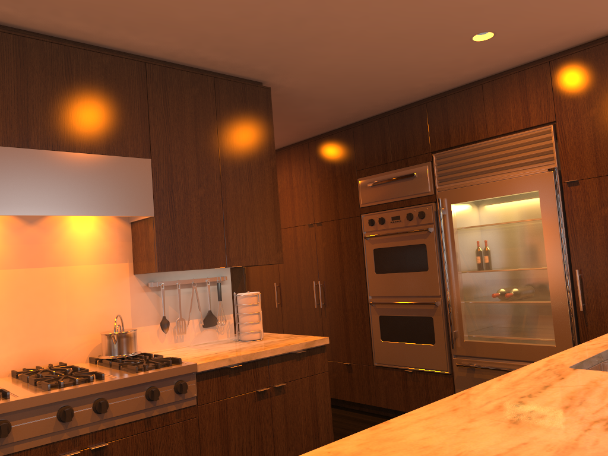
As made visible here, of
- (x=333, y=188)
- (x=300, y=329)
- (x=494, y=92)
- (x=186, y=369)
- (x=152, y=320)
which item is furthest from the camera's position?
(x=300, y=329)

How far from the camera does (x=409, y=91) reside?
3.96 m

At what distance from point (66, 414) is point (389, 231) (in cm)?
291

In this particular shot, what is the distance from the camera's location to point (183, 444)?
247cm

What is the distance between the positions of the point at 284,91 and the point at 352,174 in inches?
48.0

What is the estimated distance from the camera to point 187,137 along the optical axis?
306 cm

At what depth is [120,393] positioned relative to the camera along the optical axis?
2291 mm

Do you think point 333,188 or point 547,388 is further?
point 333,188

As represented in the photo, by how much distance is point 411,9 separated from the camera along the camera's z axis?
8.70 ft

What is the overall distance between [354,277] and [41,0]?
10.5ft

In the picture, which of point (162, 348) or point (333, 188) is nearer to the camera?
point (162, 348)

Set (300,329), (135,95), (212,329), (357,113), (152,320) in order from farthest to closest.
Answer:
(300,329) > (357,113) > (212,329) > (152,320) > (135,95)

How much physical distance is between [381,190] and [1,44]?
9.54 ft

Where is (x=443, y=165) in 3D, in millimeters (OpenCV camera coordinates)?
(1062, -476, 3998)

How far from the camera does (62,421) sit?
2.11 meters

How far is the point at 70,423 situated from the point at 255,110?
2108mm

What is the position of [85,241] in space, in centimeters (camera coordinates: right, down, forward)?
(-121, 7, 291)

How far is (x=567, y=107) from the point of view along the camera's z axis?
3.32 meters

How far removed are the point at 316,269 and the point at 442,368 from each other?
155cm

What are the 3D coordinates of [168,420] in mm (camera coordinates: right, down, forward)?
(-628, 892, 2437)

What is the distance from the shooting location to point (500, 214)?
3663mm

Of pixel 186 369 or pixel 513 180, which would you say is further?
pixel 513 180

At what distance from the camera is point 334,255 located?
4872 mm
